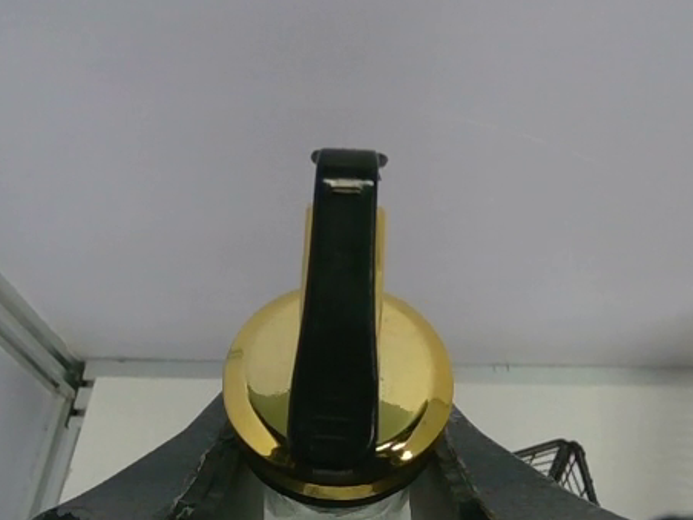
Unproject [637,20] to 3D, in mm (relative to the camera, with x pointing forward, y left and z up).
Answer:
(316, -135, 110)

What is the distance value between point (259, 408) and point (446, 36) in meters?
0.271

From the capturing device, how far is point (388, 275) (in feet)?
1.617

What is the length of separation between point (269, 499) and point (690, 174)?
364mm

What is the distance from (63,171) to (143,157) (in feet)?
0.192

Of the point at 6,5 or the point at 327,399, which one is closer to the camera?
the point at 327,399

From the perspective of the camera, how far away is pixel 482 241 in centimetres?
45.4

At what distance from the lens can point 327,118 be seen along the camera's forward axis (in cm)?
38.0

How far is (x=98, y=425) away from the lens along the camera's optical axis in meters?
0.594

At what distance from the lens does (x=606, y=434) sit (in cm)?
53.4

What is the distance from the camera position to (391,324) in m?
0.113

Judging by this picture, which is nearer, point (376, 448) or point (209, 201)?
point (376, 448)

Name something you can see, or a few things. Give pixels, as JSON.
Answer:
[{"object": "gold-capped glass bottle", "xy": [339, 396]}]

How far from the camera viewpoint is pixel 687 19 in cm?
31.3

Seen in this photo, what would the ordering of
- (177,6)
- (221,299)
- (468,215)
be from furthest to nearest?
(221,299), (468,215), (177,6)

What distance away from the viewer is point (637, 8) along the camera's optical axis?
311mm

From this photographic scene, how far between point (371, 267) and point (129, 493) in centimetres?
4.6

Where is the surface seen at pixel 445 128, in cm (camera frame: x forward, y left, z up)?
(37.7, -5.5, 7.3)
